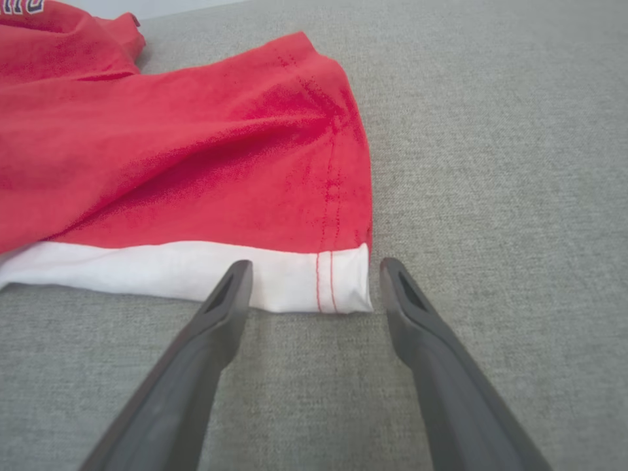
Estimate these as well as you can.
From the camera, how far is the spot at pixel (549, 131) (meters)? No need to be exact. About 0.14 m from the camera.
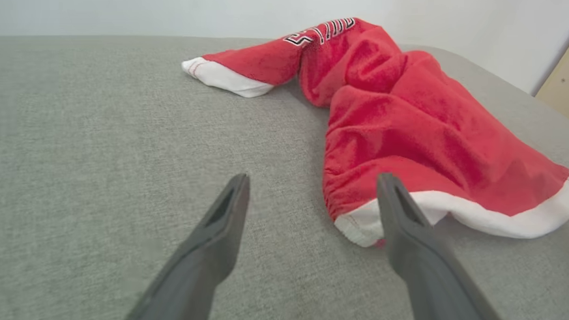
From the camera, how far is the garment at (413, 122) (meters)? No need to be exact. About 0.17 m from the camera.
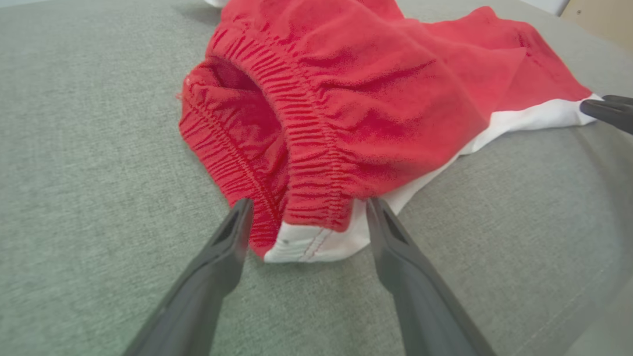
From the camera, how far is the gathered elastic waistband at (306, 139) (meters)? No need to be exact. About 0.10 m from the camera.
